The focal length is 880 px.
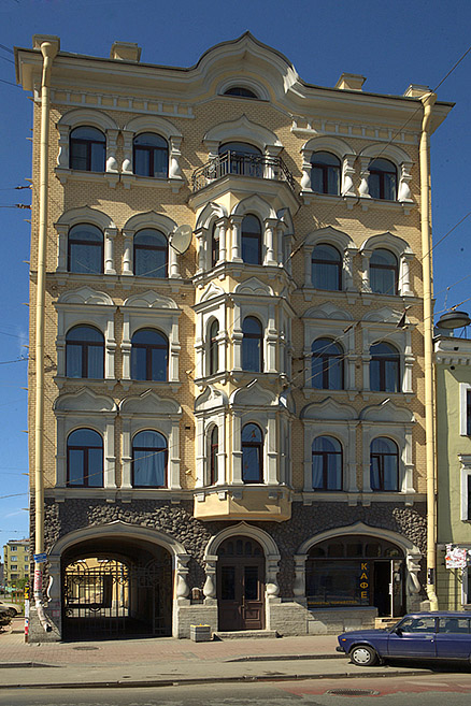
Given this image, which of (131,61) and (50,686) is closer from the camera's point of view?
(50,686)

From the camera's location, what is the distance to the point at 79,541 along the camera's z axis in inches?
1096

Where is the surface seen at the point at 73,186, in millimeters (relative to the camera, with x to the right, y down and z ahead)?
(-5508, -5673, 29922)

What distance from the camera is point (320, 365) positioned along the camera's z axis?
30.6m

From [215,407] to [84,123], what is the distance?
10.9m

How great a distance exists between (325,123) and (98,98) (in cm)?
824

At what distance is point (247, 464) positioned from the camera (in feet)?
92.5

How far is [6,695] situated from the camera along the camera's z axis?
1723cm

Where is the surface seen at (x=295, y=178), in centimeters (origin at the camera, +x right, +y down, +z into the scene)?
(215, -627, 3166)

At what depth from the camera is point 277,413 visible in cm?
2841

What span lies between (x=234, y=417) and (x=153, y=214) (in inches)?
302

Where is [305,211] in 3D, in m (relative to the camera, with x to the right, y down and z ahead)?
(2.53, -5.10, 31.56)

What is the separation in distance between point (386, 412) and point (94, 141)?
13.9 meters

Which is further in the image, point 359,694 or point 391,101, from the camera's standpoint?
point 391,101

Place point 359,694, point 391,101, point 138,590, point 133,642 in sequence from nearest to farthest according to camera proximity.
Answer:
point 359,694 → point 133,642 → point 391,101 → point 138,590

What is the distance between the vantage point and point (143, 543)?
3114 centimetres

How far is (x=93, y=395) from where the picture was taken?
28.5 m

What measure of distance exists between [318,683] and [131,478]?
11.0 meters

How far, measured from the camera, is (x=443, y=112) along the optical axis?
108 ft

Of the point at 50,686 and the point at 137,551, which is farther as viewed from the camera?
the point at 137,551

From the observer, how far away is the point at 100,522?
27.9 metres

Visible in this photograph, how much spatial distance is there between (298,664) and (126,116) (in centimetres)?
1888

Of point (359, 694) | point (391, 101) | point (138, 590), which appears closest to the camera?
point (359, 694)
